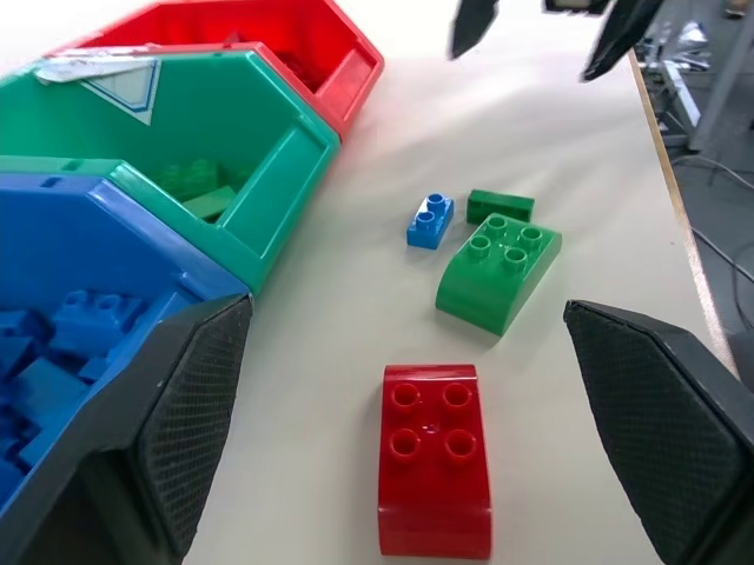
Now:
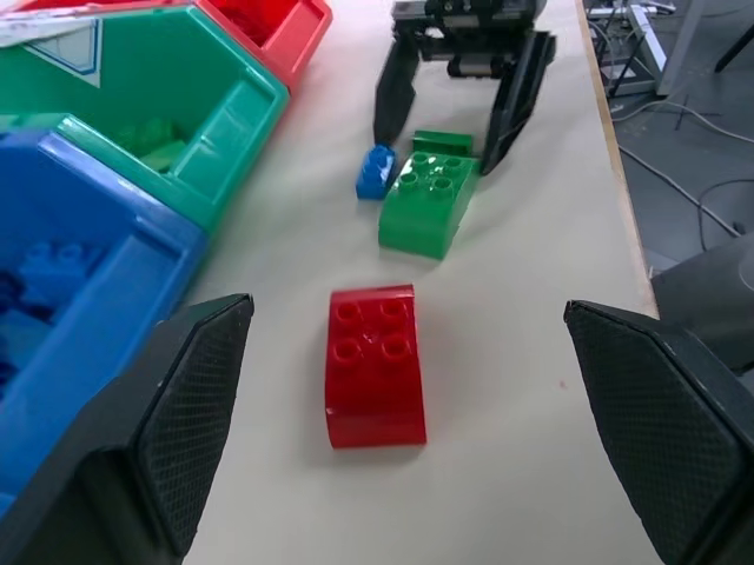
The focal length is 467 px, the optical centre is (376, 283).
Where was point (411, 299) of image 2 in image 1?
[475, 383]
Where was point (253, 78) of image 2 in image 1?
[307, 125]
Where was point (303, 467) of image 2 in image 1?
out of view
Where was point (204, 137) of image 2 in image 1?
[254, 186]
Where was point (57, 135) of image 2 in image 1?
[108, 183]
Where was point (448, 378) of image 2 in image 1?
[511, 476]
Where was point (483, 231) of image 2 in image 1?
[545, 303]
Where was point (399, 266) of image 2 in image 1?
[454, 337]
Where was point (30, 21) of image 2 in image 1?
[89, 59]
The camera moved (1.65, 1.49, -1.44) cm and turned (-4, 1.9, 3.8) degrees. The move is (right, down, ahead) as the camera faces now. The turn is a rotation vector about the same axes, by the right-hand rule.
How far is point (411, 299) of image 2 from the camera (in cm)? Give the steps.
In image 1: (475, 383)
Lens distortion: small
Corrected for the turn = (475, 383) rotated by (4, -1.9, -3.8) degrees = (463, 343)
Shift in x = 463 - 411 = 52 px
Pixels from centre = 463 - 376 = 87 px
Depth = (focal length * move right - pixels from centre * move ahead) / shift = (467 * 1.65 - 87 * (-1.44)) / 52 = (770.55 - (-125.28)) / 52 = 895.83 / 52 = 17.2 cm
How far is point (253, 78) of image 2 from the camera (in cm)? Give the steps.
In image 1: (307, 125)
Lens distortion: small
Corrected for the turn = (307, 125) rotated by (4, -1.9, -3.8) degrees = (277, 92)
Shift in x = 277 - 253 = 24 px
Pixels from centre = 277 - 376 = -99 px
Depth = (focal length * move right - pixels from centre * move ahead) / shift = (467 * 1.65 - (-99) * (-1.44)) / 24 = (770.55 - 142.56) / 24 = 627.99 / 24 = 26.2 cm
